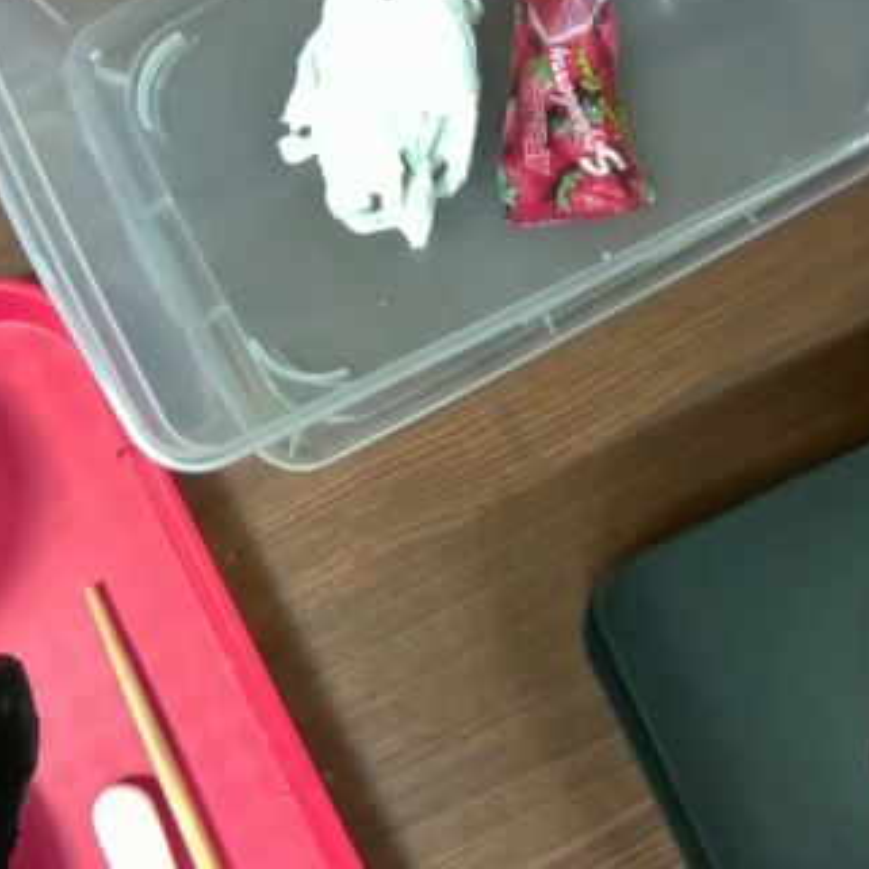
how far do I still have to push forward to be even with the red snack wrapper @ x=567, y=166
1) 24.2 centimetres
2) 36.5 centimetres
1
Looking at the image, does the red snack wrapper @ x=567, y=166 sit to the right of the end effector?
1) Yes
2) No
1
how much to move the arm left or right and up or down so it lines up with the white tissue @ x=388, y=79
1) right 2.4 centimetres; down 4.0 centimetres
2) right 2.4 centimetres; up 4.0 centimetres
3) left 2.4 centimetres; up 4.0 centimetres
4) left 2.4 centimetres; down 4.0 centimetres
3
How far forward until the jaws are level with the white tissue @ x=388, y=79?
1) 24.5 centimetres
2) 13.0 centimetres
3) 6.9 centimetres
1
